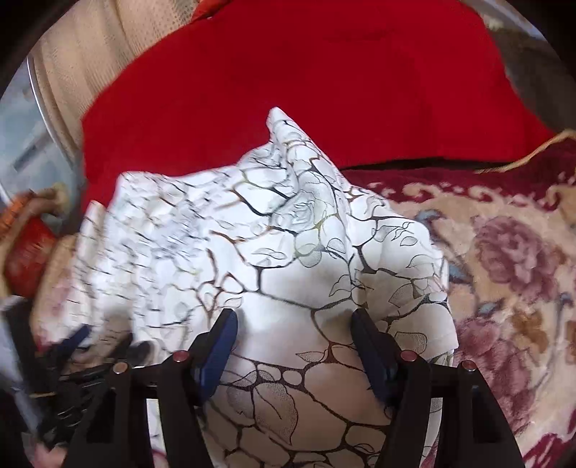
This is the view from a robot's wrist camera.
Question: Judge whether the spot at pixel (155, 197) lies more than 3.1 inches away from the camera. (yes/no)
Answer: Yes

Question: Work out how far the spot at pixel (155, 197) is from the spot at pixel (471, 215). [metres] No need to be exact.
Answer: 0.35 metres

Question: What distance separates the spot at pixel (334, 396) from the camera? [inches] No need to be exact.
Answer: 3 inches

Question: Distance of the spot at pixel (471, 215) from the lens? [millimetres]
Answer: 192 millimetres

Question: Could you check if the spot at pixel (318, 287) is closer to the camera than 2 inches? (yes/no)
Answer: No

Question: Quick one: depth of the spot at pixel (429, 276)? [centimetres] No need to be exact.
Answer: 10 centimetres

